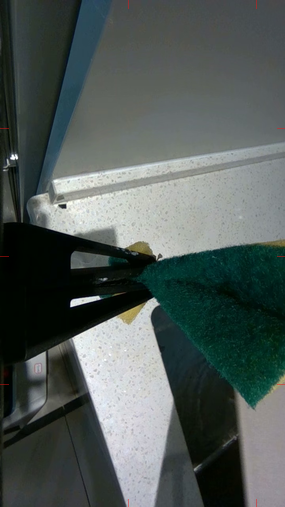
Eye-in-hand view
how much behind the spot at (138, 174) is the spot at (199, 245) approximately 3.5 in
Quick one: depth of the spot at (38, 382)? approximately 36.4 in
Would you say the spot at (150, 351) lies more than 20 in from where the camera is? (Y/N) N
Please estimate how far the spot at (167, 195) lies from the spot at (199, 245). approximately 3.4 in
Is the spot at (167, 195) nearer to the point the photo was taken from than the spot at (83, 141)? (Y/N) N
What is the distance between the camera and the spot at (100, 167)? approximately 9.8 in
